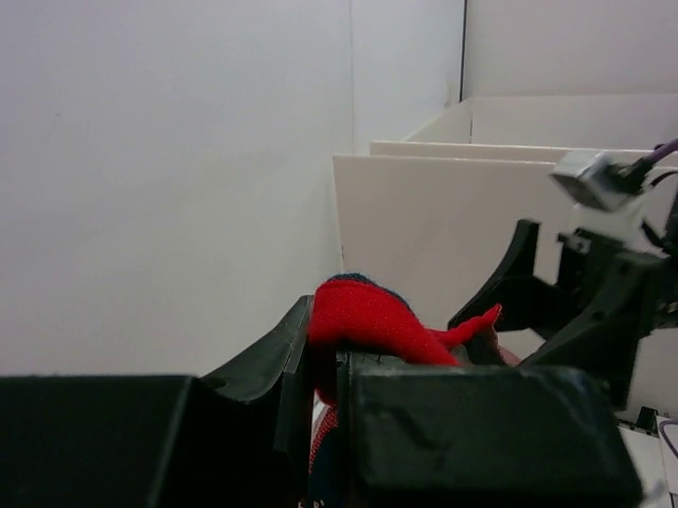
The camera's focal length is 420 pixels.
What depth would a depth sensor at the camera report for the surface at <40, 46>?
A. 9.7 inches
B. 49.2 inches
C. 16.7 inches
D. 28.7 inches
C.
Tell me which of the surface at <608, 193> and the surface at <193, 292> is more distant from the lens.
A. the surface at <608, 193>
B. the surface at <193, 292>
B.
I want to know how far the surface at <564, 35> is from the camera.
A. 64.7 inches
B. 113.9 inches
A.
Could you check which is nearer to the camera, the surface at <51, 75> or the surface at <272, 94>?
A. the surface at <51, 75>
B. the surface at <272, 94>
A.
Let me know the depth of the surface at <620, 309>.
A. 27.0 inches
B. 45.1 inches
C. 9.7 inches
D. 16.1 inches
C.
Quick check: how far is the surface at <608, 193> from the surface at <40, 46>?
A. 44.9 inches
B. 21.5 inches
B.
